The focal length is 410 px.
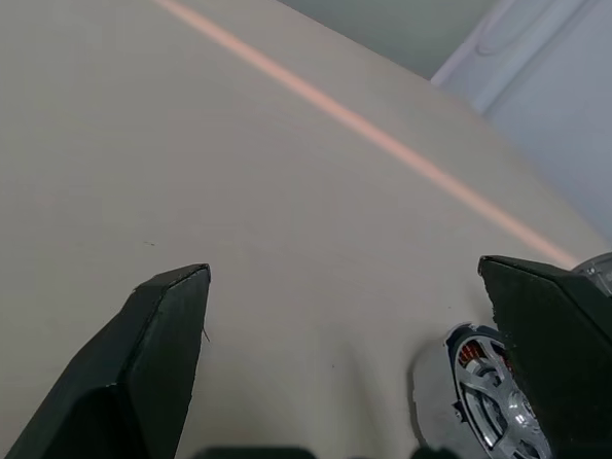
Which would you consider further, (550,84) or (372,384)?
(550,84)

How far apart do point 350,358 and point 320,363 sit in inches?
0.74

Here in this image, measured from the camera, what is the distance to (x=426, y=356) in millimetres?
190

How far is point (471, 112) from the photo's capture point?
80.8cm

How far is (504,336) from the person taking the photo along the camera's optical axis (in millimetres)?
93

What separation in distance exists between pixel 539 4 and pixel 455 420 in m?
1.07

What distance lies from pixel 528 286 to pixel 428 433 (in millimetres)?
116

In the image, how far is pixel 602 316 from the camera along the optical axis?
66 millimetres

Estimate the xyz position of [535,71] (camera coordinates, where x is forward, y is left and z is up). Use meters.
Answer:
(0.935, -0.531, 0.367)

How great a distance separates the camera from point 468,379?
172mm

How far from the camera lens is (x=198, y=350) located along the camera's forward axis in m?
0.09

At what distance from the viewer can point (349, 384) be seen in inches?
6.91

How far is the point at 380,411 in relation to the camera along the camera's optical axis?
177mm

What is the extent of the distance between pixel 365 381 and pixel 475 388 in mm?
46

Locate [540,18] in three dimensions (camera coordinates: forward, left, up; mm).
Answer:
(917, -534, 483)

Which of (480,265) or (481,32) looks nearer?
(480,265)

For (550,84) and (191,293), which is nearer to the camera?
(191,293)

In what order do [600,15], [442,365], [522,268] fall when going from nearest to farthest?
[522,268] → [442,365] → [600,15]

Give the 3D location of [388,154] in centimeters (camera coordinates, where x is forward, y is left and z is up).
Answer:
(39.7, -8.0, 7.3)

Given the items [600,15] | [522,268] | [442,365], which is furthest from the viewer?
[600,15]

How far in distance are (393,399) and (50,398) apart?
0.520ft

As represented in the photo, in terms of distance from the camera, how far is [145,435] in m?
0.06
